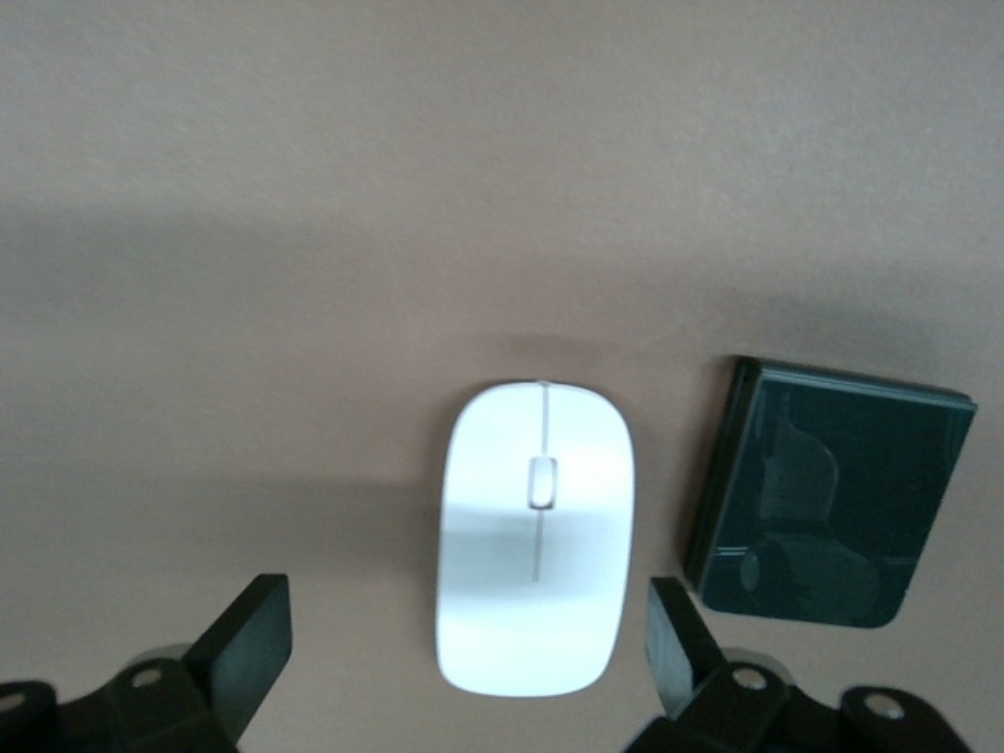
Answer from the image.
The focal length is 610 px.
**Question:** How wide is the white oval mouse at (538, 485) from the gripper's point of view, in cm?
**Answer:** About 5.5 centimetres

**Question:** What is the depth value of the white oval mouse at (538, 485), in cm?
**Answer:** About 17.4 centimetres

